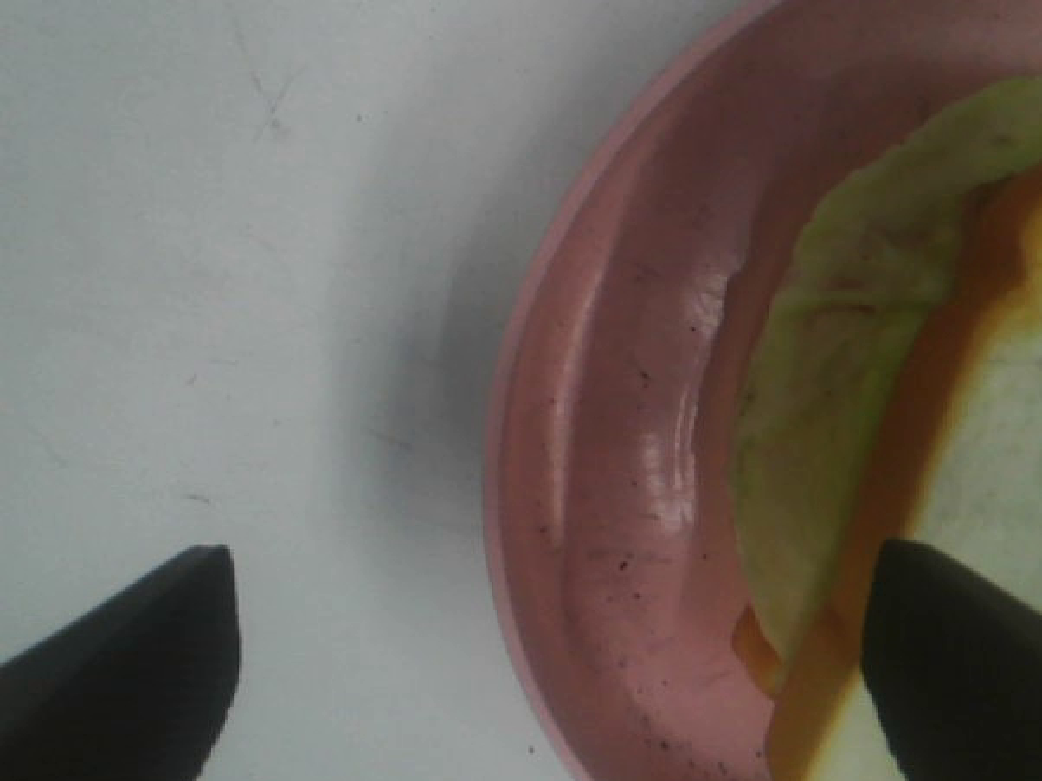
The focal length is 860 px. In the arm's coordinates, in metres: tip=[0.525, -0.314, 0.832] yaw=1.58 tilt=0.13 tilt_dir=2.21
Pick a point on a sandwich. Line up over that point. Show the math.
Sandwich: pixel (1041, 435)
Going straight down, the gripper lands at: (515, 440)
Gap right in the picture ≈ 0.083 m
Gap up in the picture ≈ 0.016 m
Picture right, in the arm's axes = (cos(yaw), sin(yaw)) = (cos(1.58), sin(1.58)) = (-0.009, 1.000)
Picture up, in the arm's axes = (-sin(yaw), cos(yaw)) = (-1.000, -0.009)
Move = gap right * picture right + gap up * picture up = 0.083 * (-0.009, 1.000) + 0.016 * (-1.000, -0.009) = (-0.017, 0.083) m
Target = tip + move = (0.525, -0.314) + (-0.017, 0.083) = (0.508, -0.231) m
Distance to move = sqrt((-0.017)^2 + 0.083^2) = 0.085 m
Lined up already (within 0.02 m)? 0.085 >= 0.02, so no
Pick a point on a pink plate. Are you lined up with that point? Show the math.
Pink plate: pixel (608, 518)
Going straight down, the gripper lands at: (515, 440)
Gap right in the picture ≈ 0.021 m
Gap up in the picture ≈ -0.020 m
Picture right, in the arm's axes = (cos(yaw), sin(yaw)) = (cos(1.58), sin(1.58)) = (-0.009, 1.000)
Picture up, in the arm's axes = (-sin(yaw), cos(yaw)) = (-1.000, -0.009)
Move = gap right * picture right + gap up * picture up = 0.021 * (-0.009, 1.000) + (-0.020) * (-1.000, -0.009) = (0.020, 0.021) m
Target = tip + move = (0.525, -0.314) + (0.020, 0.021) = (0.545, -0.293) m
Distance to move = sqrt(0.020^2 + 0.021^2) = 0.029 m
Lined up (within 0.02 m)? 0.029 >= 0.02, so no
